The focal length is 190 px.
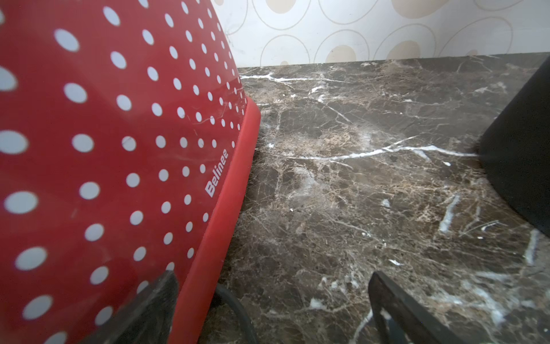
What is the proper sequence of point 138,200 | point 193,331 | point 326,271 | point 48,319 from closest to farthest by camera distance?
point 48,319 < point 138,200 < point 193,331 < point 326,271

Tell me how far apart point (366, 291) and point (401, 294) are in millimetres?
84

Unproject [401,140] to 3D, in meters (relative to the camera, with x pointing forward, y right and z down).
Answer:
(0.223, 0.149, -0.034)

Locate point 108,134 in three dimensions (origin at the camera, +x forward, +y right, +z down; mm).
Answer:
(80, -69, -14)

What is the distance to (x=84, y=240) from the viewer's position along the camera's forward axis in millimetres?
73

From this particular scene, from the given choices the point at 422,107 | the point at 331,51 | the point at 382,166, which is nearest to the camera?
the point at 382,166

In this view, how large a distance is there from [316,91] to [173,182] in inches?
10.19

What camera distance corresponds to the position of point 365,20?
0.33m

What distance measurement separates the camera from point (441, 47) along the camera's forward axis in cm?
34.4

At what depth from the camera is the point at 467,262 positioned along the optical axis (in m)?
0.15

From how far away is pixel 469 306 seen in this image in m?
0.13

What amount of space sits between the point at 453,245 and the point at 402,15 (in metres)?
0.35

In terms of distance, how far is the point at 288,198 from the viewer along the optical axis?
19.6 cm

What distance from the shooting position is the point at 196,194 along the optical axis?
13.2cm

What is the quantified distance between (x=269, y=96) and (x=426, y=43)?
0.30 meters

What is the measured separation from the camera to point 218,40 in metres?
0.17

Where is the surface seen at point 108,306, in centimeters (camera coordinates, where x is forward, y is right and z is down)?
(8.1, -6.9, 5.3)

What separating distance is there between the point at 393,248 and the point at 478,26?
15.97 inches

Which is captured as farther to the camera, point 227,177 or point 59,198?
point 227,177

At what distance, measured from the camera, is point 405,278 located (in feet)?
0.47

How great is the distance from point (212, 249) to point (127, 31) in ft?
0.42

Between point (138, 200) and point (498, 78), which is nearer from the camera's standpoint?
point (138, 200)

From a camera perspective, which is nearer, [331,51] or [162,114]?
[162,114]
